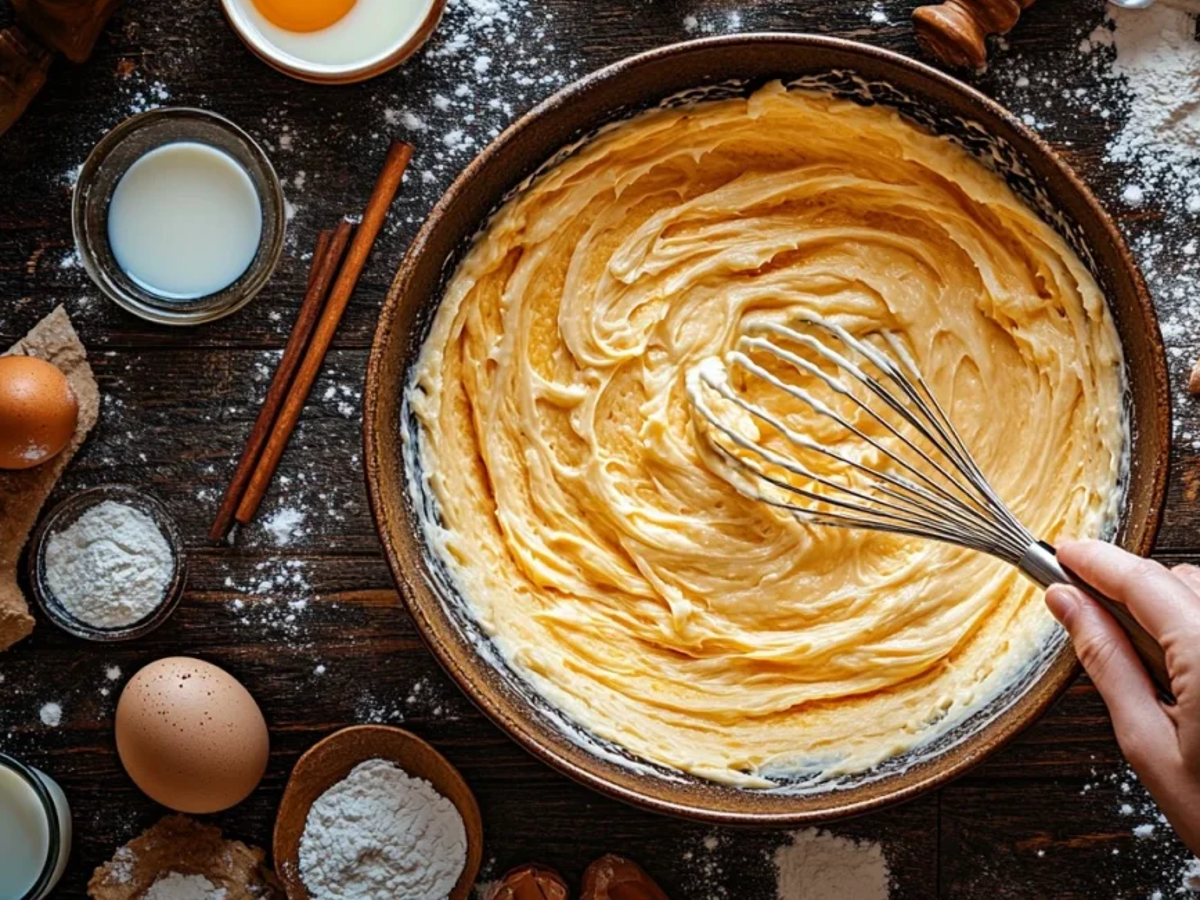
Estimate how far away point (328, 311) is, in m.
0.648
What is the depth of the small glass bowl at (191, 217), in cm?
64.9
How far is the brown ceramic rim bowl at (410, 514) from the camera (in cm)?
59.2
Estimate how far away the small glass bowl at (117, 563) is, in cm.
64.6
